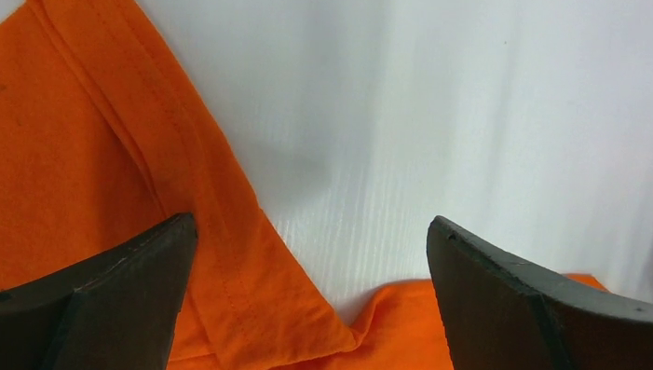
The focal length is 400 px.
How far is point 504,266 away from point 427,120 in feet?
0.39

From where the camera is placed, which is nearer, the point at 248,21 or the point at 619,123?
the point at 248,21

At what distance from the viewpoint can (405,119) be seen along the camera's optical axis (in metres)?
0.20

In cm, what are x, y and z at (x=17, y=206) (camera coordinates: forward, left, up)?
(12.2, 9.9, -0.7)

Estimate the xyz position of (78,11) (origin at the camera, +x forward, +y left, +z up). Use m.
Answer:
(0.119, 0.077, 0.054)

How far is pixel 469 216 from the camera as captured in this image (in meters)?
0.24

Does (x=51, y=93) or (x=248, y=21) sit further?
(x=248, y=21)

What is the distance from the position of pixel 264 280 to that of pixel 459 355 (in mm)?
84

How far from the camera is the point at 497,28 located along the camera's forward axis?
21.8 centimetres

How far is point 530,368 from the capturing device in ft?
0.27

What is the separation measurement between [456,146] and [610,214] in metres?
0.19

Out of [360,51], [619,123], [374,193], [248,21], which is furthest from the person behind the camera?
[619,123]

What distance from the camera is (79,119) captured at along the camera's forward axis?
0.13 meters

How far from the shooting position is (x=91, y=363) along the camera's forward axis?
0.08m

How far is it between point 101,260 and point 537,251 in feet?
0.89

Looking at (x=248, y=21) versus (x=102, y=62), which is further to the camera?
(x=248, y=21)

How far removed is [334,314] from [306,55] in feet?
0.38

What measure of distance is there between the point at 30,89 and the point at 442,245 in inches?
5.47

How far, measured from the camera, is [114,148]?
0.441 ft

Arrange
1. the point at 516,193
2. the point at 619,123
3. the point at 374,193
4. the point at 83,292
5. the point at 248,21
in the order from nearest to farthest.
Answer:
the point at 83,292
the point at 248,21
the point at 374,193
the point at 516,193
the point at 619,123

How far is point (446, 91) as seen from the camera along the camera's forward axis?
0.685 ft

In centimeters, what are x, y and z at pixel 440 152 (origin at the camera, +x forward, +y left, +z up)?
(21.5, -6.0, 1.7)

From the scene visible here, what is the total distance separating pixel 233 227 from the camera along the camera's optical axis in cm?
15.9
